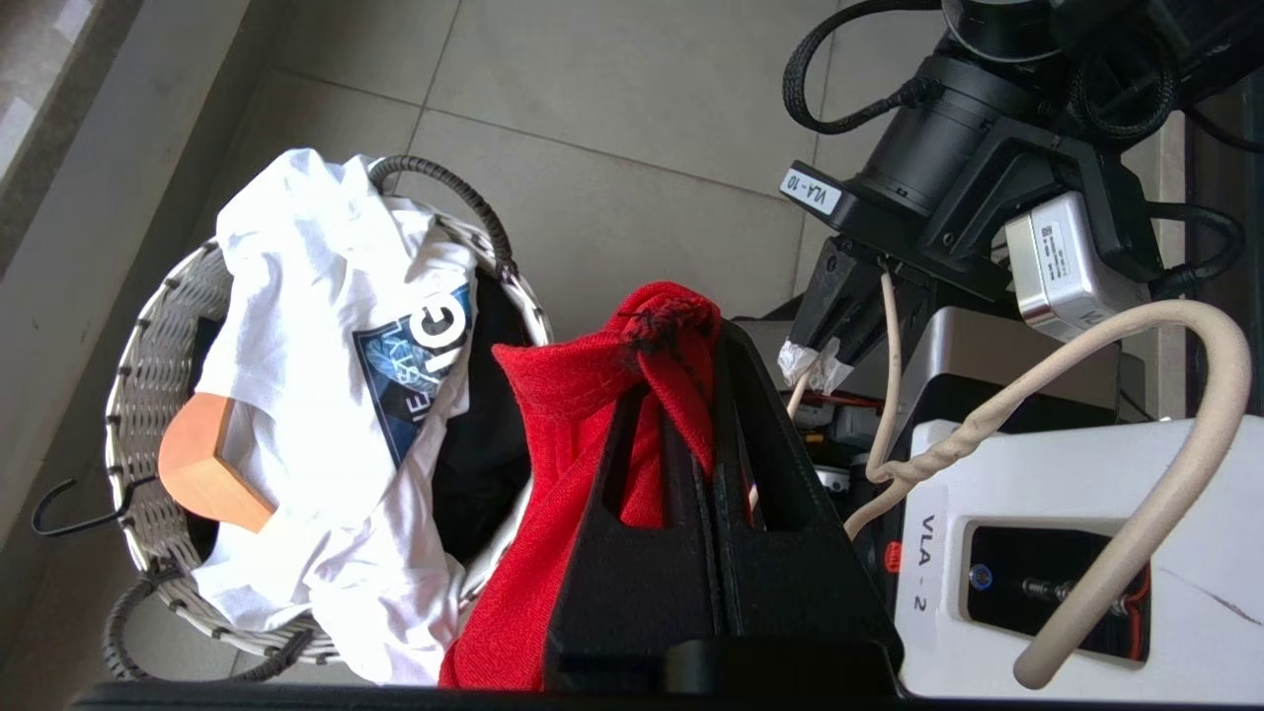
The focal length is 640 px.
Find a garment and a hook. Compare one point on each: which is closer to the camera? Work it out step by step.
Garment: pixel (340, 354), depth ≈ 51.7 cm
Hook: pixel (67, 485), depth ≈ 72.6 cm
Comparison: 51.7 < 72.6
Answer: garment
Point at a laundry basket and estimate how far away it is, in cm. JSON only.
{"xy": [151, 383], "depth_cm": 52.9}
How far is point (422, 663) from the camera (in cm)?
47.7
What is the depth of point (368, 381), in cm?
51.9
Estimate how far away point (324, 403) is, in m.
0.516
